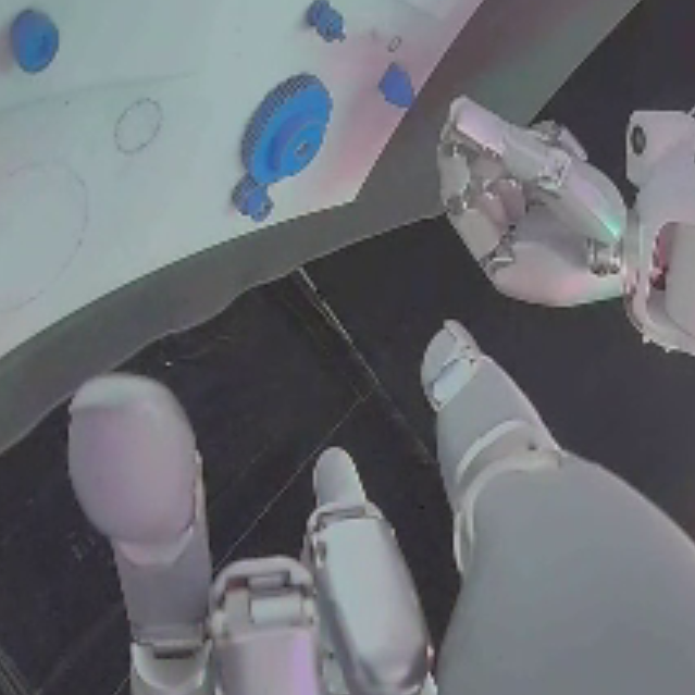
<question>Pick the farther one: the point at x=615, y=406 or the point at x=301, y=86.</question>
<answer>point at x=615, y=406</answer>
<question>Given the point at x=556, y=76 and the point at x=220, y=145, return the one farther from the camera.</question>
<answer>point at x=556, y=76</answer>
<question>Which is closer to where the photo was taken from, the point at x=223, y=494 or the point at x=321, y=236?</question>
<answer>point at x=321, y=236</answer>
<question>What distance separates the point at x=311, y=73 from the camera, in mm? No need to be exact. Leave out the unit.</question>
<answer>265</answer>
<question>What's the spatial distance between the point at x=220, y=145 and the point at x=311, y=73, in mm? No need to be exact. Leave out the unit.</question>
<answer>63</answer>
